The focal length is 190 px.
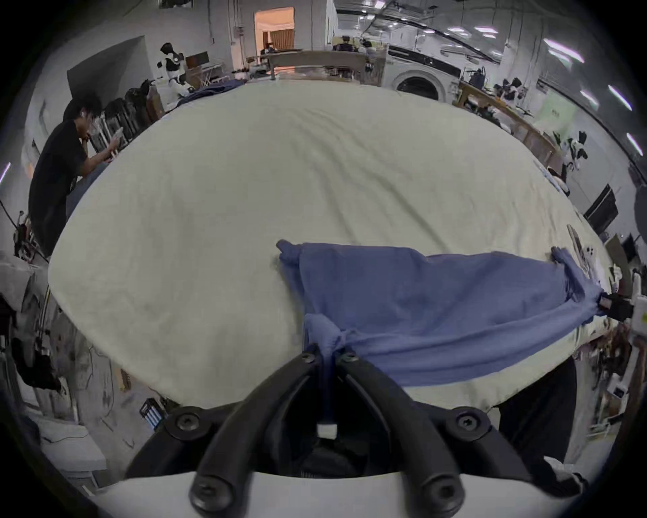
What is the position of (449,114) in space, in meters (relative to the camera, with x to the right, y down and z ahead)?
(0.504, -0.584, 0.515)

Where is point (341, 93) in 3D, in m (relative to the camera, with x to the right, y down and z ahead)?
(0.058, -0.551, 0.480)

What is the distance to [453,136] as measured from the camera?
37.8 centimetres

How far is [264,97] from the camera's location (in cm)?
44.0

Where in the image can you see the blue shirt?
(438, 307)

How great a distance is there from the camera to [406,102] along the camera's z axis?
0.509m

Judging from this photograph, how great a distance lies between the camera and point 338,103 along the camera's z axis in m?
0.410

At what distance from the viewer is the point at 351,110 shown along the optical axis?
1.250 feet

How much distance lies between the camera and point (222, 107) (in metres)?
0.408

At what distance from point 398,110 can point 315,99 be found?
24.5 centimetres

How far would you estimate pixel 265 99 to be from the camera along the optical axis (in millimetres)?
422

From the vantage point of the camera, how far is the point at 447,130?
1.309 feet

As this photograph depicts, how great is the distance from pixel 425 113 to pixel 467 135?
160 millimetres
